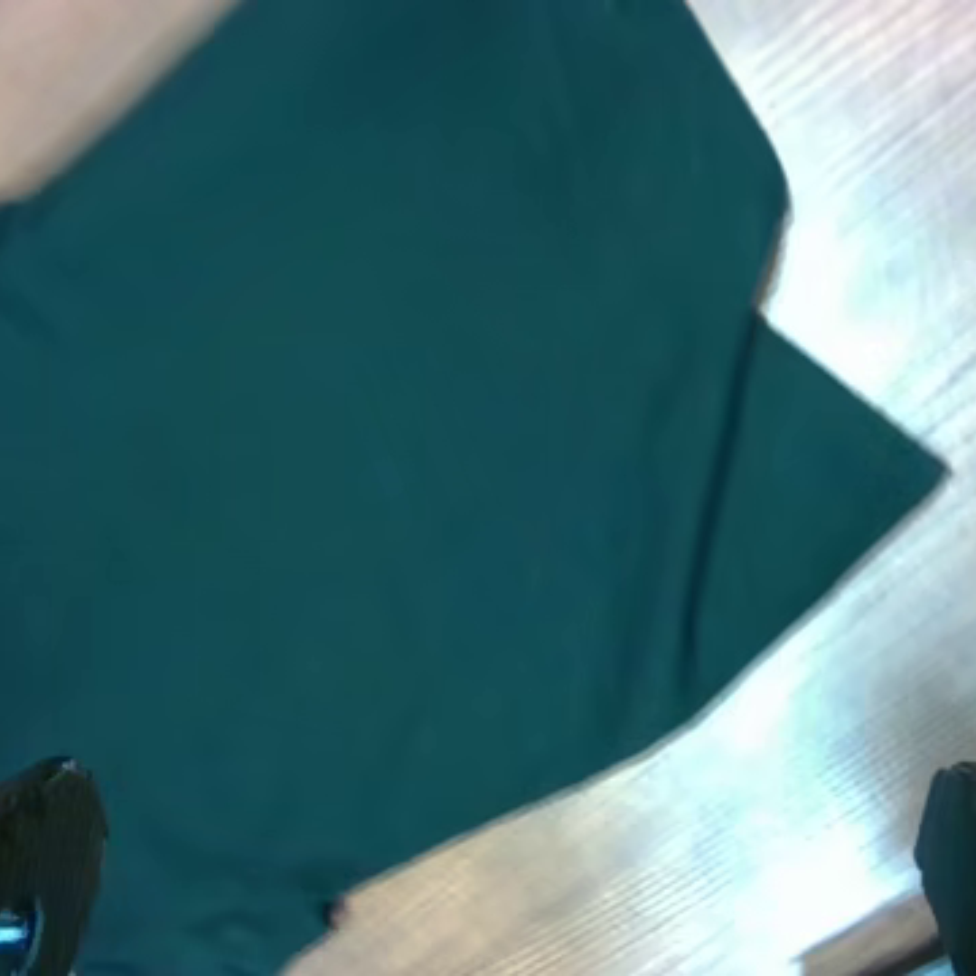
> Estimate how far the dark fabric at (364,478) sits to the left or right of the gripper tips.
From here, 7.9 cm left.
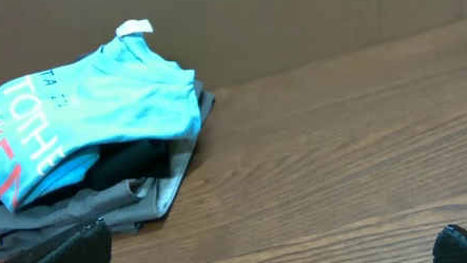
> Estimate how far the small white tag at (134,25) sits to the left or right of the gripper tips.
From here, 19.0 cm left.
